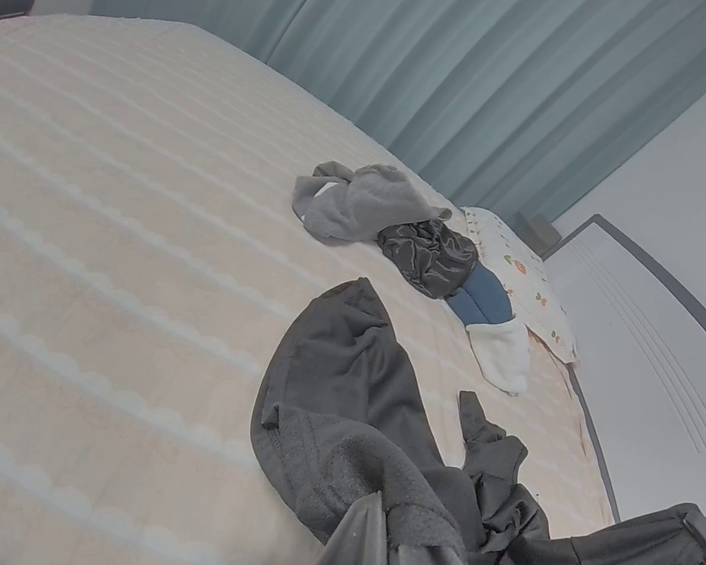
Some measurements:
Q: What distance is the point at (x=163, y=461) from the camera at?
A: It's roughly 16 cm from the lens.
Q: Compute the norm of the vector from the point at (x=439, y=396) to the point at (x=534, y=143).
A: Around 154 cm.
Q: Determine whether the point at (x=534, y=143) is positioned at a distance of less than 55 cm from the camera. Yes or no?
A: no
